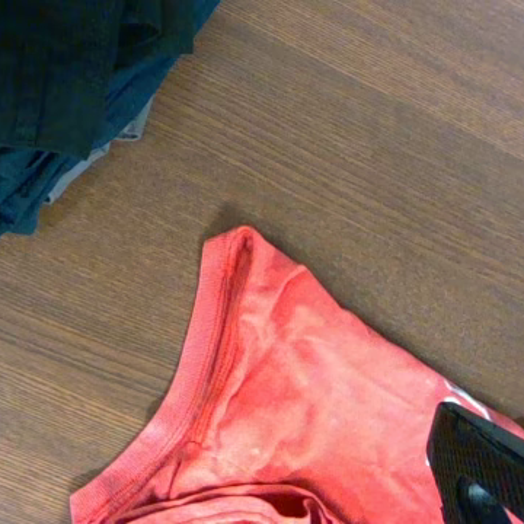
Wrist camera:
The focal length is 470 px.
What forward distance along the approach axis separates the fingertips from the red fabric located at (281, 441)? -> 5.9 inches
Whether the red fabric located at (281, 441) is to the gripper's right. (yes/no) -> yes
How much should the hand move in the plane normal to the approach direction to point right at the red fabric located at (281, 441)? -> right by 2.0 inches, then down by 6.4 inches
